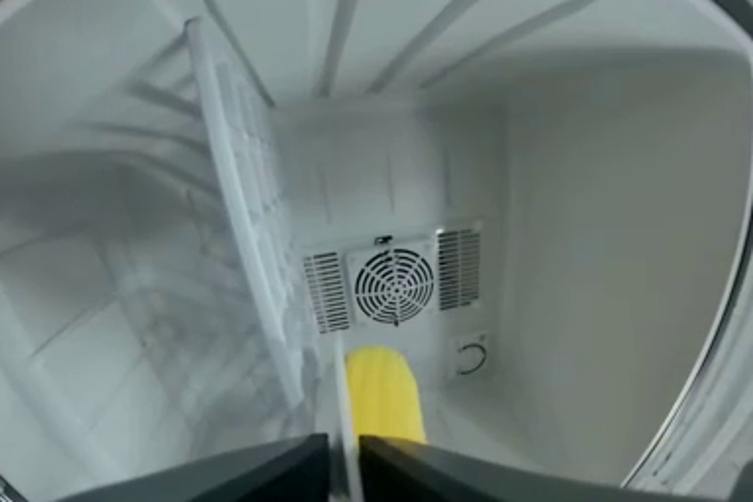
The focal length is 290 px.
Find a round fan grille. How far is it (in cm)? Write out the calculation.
Position in the image: (395, 287)
Endpoints: (355, 287), (432, 287)
Size in the image = 432 − 355 = 77 px
Physical size ≈ 8.0 cm
Depth = focal length × physical size / size in the image = 290 × 8.0 / 77 = 30.1 cm
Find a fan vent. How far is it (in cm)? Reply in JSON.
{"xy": [459, 246], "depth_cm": 29.1}
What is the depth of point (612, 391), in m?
0.19
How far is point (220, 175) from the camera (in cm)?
8.4
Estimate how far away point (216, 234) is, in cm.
25.4
